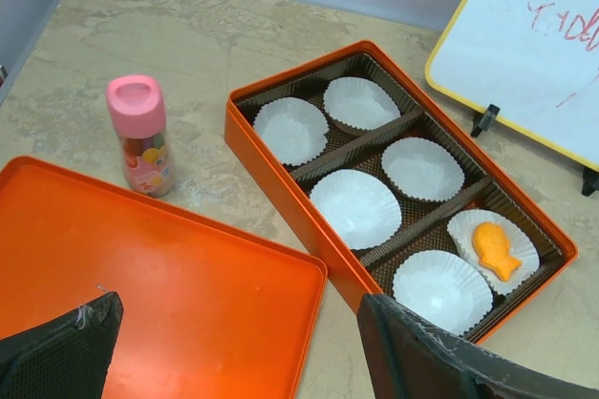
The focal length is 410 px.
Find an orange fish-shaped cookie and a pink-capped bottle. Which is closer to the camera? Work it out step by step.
Orange fish-shaped cookie: pixel (495, 250), depth ≈ 41.0 cm
Pink-capped bottle: pixel (141, 134), depth ≈ 32.0 cm
Depths: 32.0 < 41.0
Closer: pink-capped bottle
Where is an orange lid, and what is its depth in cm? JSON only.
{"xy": [98, 248], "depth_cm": 37.3}
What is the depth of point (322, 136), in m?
0.432
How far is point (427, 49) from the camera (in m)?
0.571
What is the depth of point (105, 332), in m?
0.133
